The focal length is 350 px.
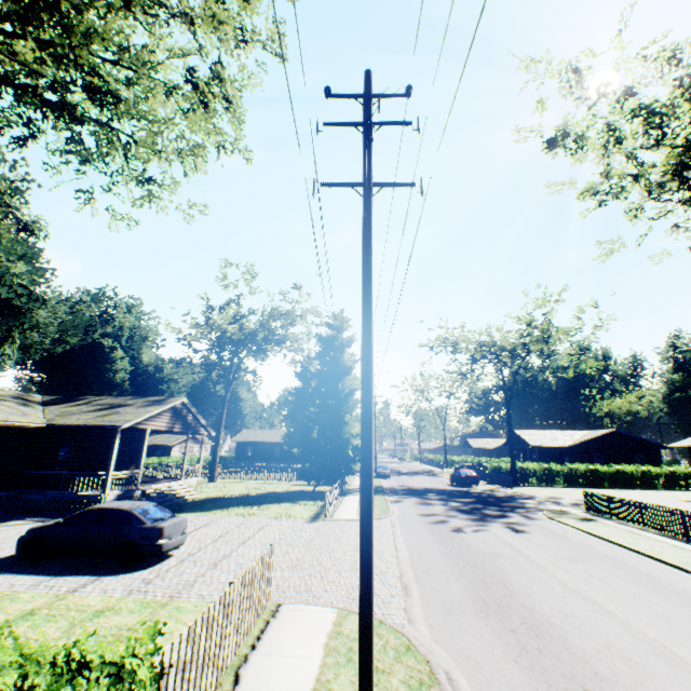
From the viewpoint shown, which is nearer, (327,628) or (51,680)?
(51,680)

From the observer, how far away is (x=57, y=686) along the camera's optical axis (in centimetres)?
256

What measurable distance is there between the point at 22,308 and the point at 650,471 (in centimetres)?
6076

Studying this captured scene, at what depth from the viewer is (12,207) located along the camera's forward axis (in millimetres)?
30422

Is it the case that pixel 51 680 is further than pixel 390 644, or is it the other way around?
pixel 390 644

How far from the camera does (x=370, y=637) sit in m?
4.94

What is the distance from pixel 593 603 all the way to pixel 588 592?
79 cm

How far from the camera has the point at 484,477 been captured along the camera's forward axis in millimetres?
41688

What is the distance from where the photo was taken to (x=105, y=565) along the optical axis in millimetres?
10445

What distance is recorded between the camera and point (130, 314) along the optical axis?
58188mm

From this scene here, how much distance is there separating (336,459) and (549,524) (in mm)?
15639

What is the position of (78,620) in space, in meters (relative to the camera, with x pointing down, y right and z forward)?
(5.71, -5.55, 7.18)

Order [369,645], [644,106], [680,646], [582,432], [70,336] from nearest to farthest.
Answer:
[369,645] → [680,646] → [644,106] → [70,336] → [582,432]

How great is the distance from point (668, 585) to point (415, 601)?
302 inches

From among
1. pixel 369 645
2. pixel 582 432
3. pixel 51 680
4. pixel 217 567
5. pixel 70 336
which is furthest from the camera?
pixel 582 432

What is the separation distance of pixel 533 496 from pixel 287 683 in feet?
100.0

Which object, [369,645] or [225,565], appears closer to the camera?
[369,645]

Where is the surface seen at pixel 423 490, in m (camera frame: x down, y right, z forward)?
(13.23, 7.13, 31.48)

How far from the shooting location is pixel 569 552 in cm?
1289

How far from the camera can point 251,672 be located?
5484 millimetres

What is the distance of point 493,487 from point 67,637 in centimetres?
3586

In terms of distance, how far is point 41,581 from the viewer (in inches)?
360

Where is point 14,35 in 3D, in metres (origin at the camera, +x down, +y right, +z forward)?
(-7.54, -8.04, 8.39)
